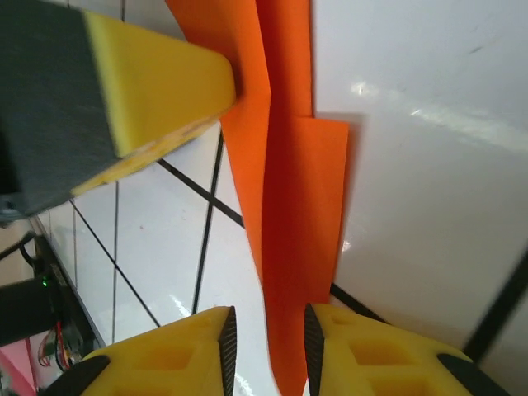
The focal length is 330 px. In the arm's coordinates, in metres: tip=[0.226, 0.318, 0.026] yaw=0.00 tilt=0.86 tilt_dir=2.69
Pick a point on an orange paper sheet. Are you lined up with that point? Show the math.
Orange paper sheet: at (289, 156)
Going straight down, the gripper lands at: (304, 305)
Gap right in the picture ≈ -0.003 m
Gap up in the picture ≈ 0.047 m
Picture right, in the arm's axes = (cos(yaw), sin(yaw)) = (cos(0.00), sin(0.00)) = (1.000, 0.000)
Picture up, in the arm's axes = (-sin(yaw), cos(yaw)) = (0.000, 1.000)
Move = gap right · picture right + gap up · picture up = -0.003 · (1.000, 0.000) + 0.047 · (0.000, 1.000) = (-0.003, 0.047) m
Goal = tip + move = (0.226, 0.318) + (-0.003, 0.047) = (0.223, 0.365) m
Length of the move = √((-0.003)² + 0.047²) = 0.047 m
Lined up (within 0.02 m)? 0.047 ≥ 0.02, so no
